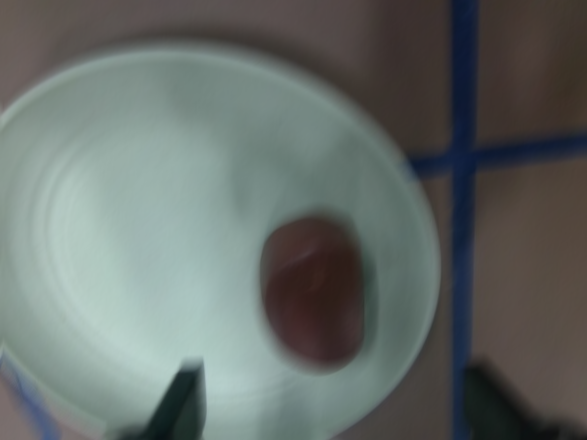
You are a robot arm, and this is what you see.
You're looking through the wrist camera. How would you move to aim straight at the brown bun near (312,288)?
left 0.6 cm, then up 3.2 cm
